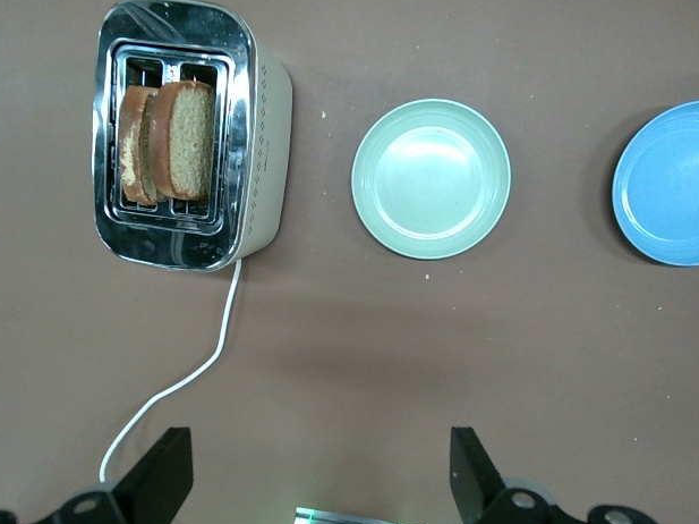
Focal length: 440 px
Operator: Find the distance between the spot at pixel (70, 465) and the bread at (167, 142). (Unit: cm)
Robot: 61.2 cm
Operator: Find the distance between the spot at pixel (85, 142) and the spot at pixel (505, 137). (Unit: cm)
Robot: 56.6 cm
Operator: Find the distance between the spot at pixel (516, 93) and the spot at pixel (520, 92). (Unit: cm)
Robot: 0.6 cm
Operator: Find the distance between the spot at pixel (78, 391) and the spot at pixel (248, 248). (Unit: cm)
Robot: 42.4 cm
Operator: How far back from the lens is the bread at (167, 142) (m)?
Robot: 0.371 m
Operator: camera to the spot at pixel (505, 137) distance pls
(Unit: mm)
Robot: 560 mm
